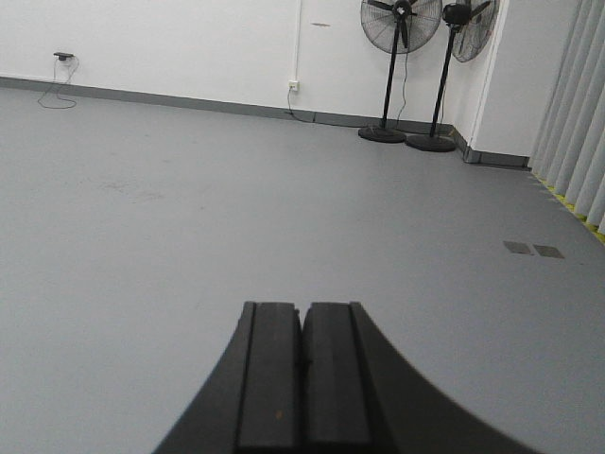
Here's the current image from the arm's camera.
Q: How far back from the lens is the fans at x=402, y=22? (Unit: m) No need to be exact. Leave out the unit. Answer absent if you can't see it.
A: 3.8
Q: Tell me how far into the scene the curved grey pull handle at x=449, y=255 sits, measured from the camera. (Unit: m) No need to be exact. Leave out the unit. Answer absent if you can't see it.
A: absent
Q: dist the spot at x=258, y=178 to the spot at x=214, y=58? (Unit: m) No need to be exact. Leave out the unit.
A: 1.8
